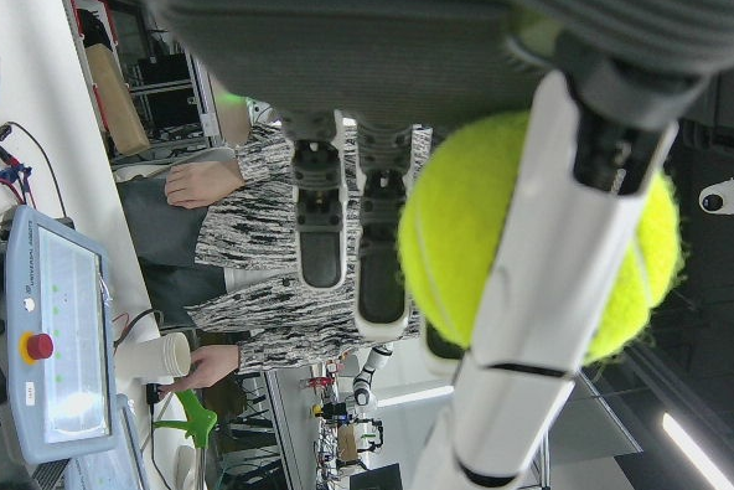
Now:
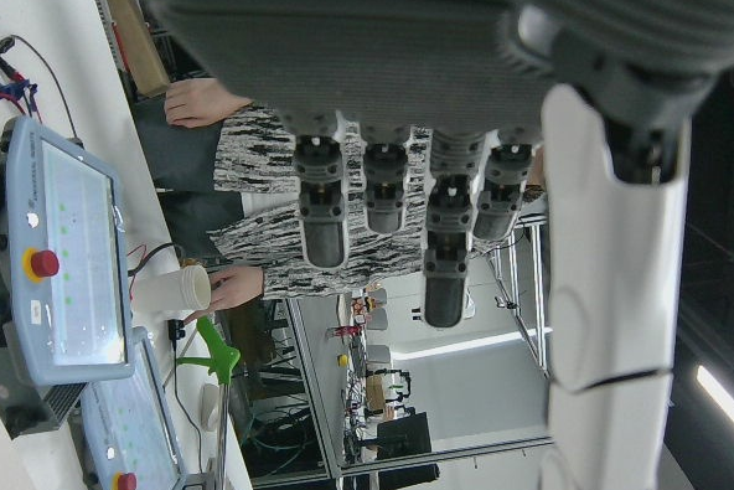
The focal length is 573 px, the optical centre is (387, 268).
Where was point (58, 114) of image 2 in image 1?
[49, 192]
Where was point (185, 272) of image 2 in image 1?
[166, 340]
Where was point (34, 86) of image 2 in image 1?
[28, 169]
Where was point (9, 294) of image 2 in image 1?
[5, 377]
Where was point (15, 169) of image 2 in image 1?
[14, 257]
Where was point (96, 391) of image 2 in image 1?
[78, 463]
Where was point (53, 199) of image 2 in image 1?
[48, 282]
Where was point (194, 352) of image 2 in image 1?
[170, 415]
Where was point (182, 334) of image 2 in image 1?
[160, 397]
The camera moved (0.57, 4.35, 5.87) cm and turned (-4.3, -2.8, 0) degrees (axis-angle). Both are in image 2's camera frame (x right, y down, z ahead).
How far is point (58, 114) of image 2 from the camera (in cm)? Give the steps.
In image 1: (49, 192)
Lens distortion: small
Without the rotation = (49, 192) rotated by (4.3, 2.8, 0) degrees = (82, 150)
Disparity in y = 150 - 114 = 36 px
Pixels from centre = 150 - 268 = -118 px
Depth = (focal length × move down - pixels from centre × move ahead) / disparity = (573 × 4.35 - (-118) × 5.87) / 36 = (2492.55 - (-692.66)) / 36 = 3185.21 / 36 = 88.5 cm
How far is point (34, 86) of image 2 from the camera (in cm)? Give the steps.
In image 1: (28, 169)
Lens distortion: small
Without the rotation = (28, 169) rotated by (4.3, 2.8, 0) degrees = (61, 128)
Disparity in y = 128 - 86 = 42 px
Pixels from centre = 128 - 268 = -140 px
Depth = (focal length × move down - pixels from centre × move ahead) / disparity = (573 × 4.35 - (-140) × 5.87) / 42 = (2492.55 - (-821.8)) / 42 = 3314.35 / 42 = 78.9 cm
